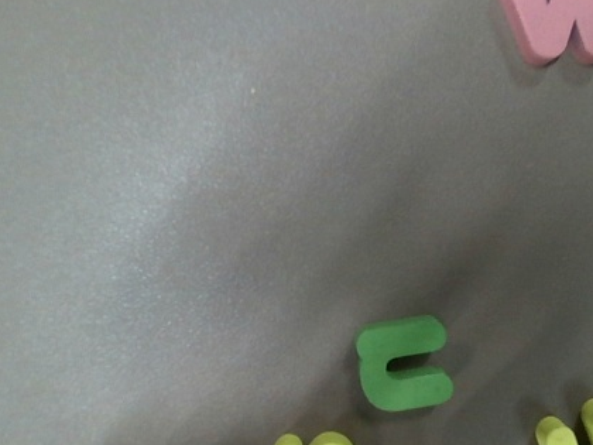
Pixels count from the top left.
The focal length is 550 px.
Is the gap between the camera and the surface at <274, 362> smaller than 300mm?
yes
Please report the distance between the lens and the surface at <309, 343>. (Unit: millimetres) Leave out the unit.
147
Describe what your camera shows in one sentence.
A green letter-shaped piece lies on a grey surface, with part of a pink letter at the top right and parts of yellow pieces along the bottom edge.
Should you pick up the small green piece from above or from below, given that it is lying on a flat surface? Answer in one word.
Above
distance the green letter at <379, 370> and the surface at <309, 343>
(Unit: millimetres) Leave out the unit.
20
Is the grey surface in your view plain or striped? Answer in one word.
Plain
